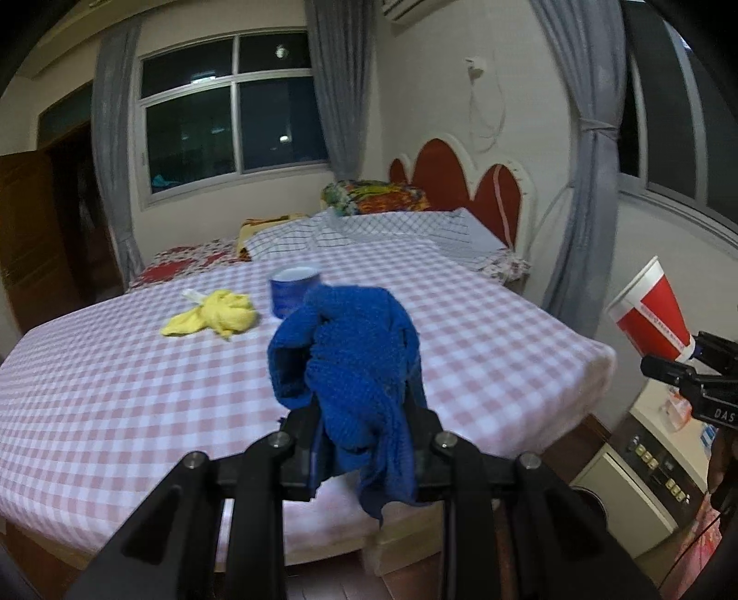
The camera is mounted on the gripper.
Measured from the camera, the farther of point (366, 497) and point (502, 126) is point (502, 126).
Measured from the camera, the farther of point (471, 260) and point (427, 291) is point (471, 260).
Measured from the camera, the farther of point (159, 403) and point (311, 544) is point (159, 403).
